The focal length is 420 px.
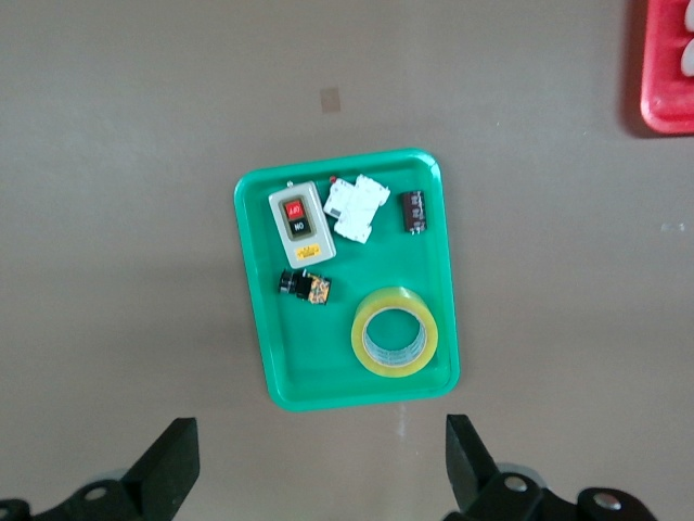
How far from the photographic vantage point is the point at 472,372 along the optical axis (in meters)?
0.595

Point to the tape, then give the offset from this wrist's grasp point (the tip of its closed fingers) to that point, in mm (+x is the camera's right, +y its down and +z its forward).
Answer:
(425, 345), offset (106, 40, 371)

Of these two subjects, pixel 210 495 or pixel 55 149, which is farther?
pixel 210 495

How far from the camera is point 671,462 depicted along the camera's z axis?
609 mm

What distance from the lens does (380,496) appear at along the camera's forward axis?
2.085 ft

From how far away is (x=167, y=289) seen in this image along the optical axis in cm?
58.6

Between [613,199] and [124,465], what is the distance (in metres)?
0.800

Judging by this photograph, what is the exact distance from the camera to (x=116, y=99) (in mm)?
541

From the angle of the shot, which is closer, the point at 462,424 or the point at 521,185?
the point at 462,424

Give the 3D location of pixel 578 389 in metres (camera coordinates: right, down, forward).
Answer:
(0.324, 0.176, 0.593)

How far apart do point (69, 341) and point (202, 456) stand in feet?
0.844

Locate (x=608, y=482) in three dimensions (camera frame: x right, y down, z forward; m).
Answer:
(0.384, 0.322, 0.618)

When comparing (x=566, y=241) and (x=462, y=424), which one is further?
(x=566, y=241)

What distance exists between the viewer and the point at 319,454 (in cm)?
62.5

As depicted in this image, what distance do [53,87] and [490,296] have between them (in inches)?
25.18

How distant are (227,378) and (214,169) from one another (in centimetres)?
29.4

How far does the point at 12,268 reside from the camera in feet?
1.928

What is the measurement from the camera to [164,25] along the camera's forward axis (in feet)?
1.715
